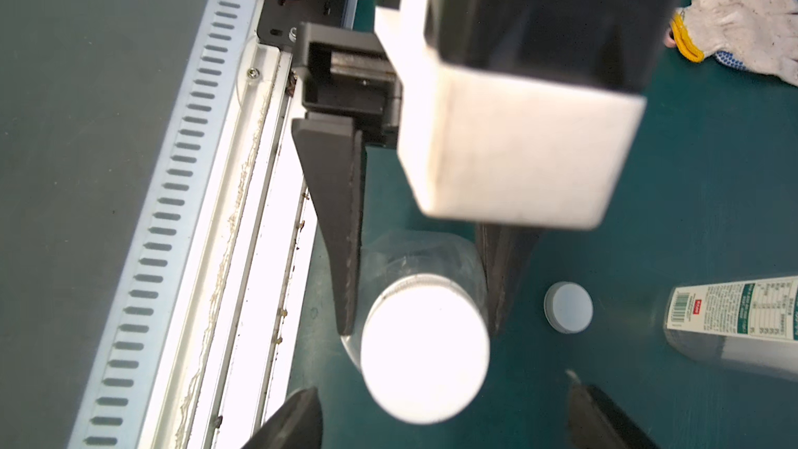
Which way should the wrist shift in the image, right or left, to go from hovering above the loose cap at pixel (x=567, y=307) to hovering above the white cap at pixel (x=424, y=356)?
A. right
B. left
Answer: B.
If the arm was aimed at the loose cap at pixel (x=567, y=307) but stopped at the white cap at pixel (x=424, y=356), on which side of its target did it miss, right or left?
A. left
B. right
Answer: A.
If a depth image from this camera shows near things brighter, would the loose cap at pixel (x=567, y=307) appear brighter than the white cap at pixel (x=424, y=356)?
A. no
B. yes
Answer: A.
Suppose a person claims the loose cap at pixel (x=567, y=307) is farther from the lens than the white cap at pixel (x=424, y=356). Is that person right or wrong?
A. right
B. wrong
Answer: A.
